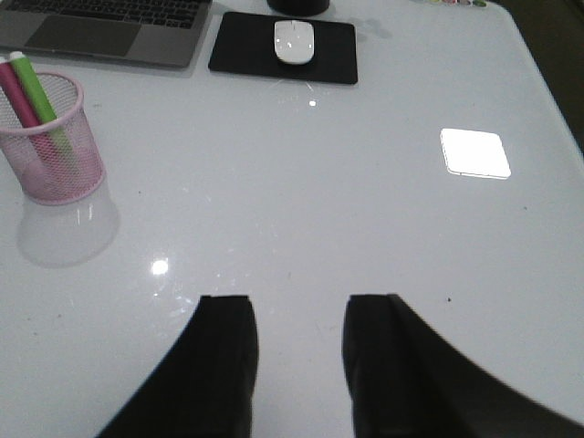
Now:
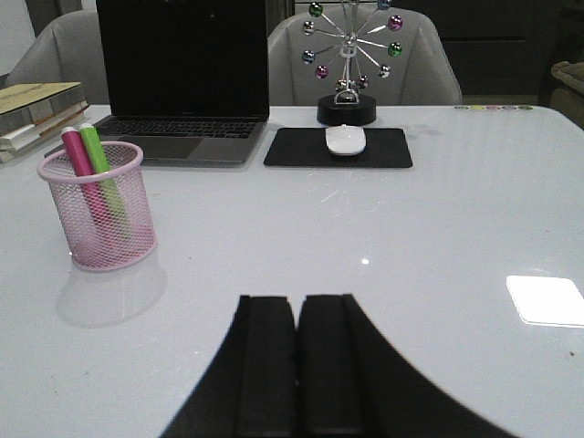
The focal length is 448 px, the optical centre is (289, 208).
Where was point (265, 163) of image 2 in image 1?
[211, 68]
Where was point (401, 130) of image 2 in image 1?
[352, 26]
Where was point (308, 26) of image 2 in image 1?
out of view
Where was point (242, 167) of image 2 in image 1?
[186, 71]
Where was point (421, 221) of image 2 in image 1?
[357, 154]
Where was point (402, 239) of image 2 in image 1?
[338, 175]
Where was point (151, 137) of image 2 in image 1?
[82, 19]
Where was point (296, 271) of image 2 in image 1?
[241, 209]
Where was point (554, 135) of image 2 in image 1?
[497, 47]
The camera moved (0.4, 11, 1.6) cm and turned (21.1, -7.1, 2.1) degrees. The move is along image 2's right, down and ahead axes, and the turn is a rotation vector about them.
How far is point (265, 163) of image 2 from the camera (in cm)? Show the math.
Same point in image 1: (211, 68)
Lens distortion: small
With the camera's turn undone = (211, 68) rotated by (-21.1, 7.1, -2.1) degrees = (268, 240)
Parallax in y = 240 - 163 = 77 px
Pixels from centre = 240 - 208 = 32 px
Depth = (focal length × move down - pixels from centre × move ahead) / parallax = (448 × 11 - 32 × 1.6) / 77 = (4928 - 51.2) / 77 = 4876.8 / 77 = 63.3 cm
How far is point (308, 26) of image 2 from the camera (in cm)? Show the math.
Same point in image 1: out of view, so can't triangulate
Estimated depth ≈ 76.2 cm
